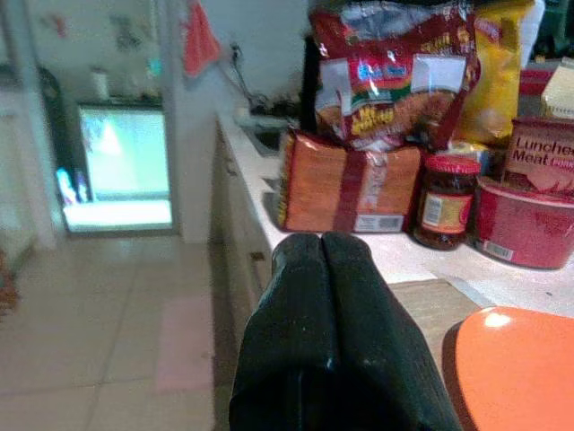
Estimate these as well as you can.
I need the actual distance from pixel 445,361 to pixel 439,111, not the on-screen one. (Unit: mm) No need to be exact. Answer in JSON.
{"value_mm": 293}
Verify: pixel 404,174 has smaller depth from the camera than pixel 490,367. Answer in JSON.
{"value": false}
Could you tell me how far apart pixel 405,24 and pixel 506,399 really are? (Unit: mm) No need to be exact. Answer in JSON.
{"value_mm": 412}
